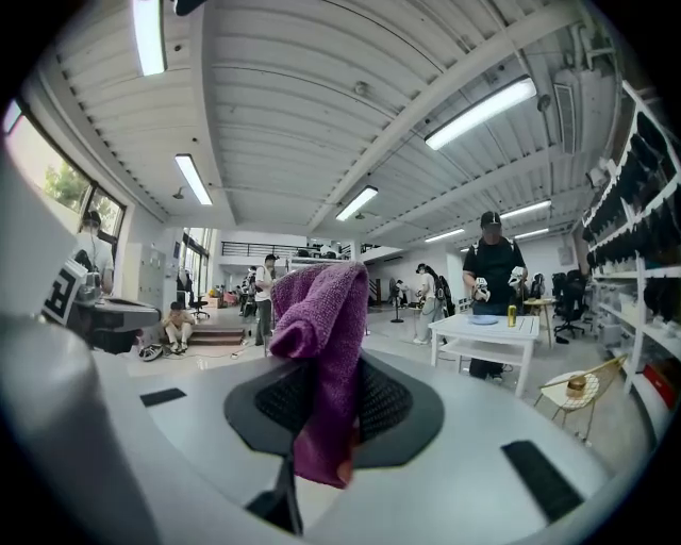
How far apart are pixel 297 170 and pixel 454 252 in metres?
5.72

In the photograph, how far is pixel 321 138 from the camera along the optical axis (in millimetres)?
1683

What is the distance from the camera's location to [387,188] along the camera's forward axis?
2.78 metres

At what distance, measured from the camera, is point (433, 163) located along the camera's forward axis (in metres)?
2.00

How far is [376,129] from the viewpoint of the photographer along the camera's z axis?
1532 millimetres

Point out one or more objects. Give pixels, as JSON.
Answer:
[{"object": "cloth", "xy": [325, 320]}]

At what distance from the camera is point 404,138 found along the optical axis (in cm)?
163.5

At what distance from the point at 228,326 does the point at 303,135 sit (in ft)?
14.06

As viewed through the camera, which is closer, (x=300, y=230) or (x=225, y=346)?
(x=225, y=346)

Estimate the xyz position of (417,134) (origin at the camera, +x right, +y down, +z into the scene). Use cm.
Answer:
(95.9, -167.4, 153.7)

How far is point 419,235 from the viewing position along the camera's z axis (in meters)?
5.23

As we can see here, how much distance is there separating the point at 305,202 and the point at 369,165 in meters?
1.73

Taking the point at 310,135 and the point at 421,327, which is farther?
the point at 421,327

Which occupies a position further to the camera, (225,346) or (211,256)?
(211,256)

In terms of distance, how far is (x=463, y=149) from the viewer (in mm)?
1612

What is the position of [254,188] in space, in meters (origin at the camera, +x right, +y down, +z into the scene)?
(-1.572, -1.477, 2.576)

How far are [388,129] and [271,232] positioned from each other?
3.54 metres

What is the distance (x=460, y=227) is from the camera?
4345 mm
